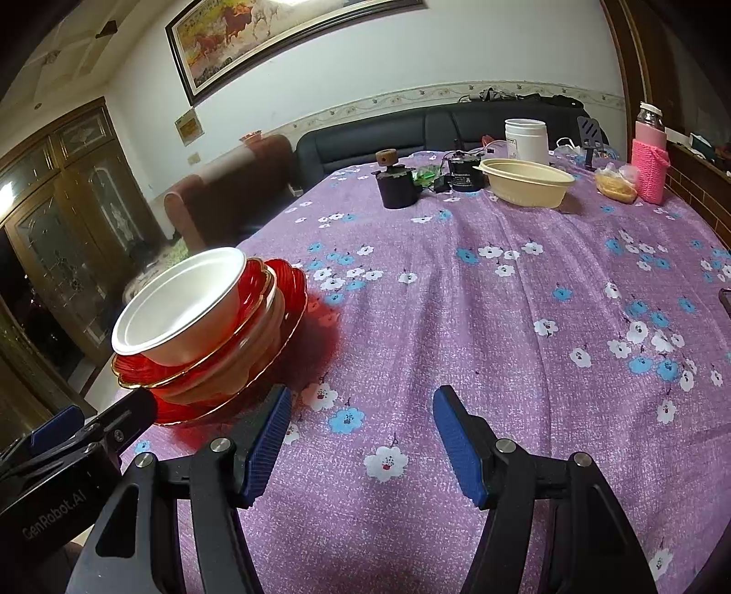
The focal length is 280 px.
For this image, determine the depth of the spot at [262, 333]. A rough figure will do.
About 18 cm
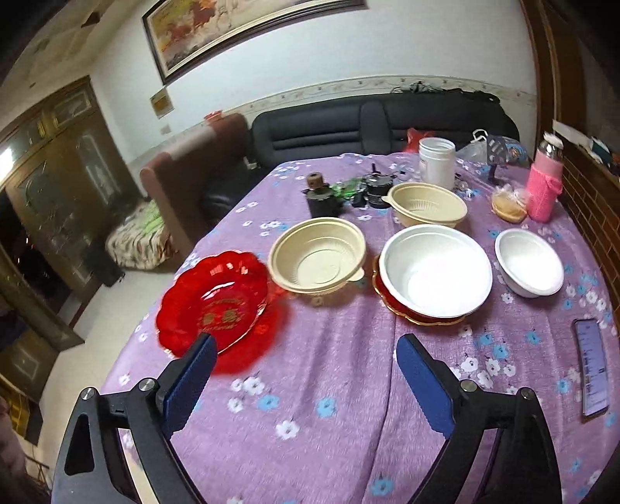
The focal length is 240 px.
For this image, determine the depth of the spot at [184, 296]. A rough figure will do.
About 36 cm
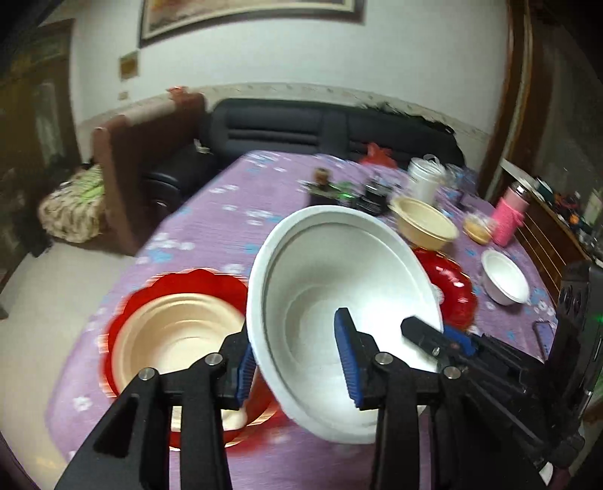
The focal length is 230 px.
For this image, determine the depth of the spot at [164, 179]. A rough figure will do.
About 110 cm
